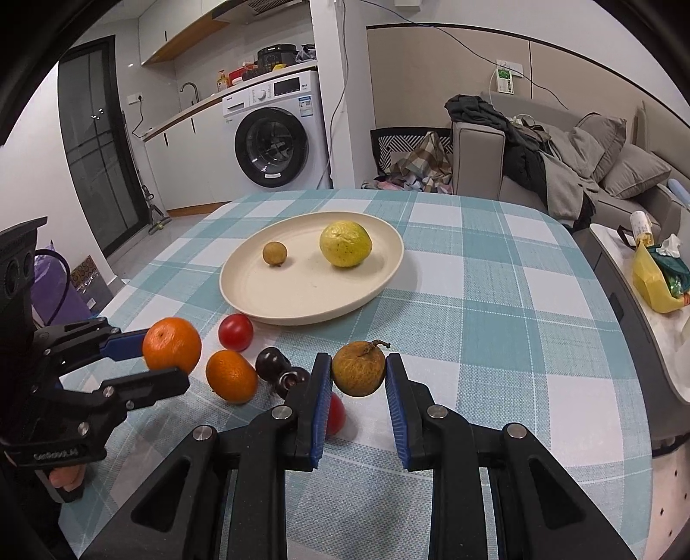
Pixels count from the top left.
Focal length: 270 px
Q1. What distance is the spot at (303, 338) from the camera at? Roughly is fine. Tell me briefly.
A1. Depth: 22 cm.

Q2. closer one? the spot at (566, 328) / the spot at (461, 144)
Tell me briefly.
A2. The spot at (566, 328) is closest.

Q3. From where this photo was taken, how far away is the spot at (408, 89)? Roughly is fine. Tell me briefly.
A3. Around 167 cm.

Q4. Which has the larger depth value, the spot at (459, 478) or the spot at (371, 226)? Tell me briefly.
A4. The spot at (371, 226) is the more distant one.

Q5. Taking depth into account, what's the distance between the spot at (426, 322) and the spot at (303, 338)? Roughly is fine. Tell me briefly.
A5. Roughly 11 cm.

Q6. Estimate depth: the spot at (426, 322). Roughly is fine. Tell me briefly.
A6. It's roughly 22 cm from the lens.

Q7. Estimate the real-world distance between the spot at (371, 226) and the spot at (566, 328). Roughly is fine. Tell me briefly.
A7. The distance is about 25 cm.

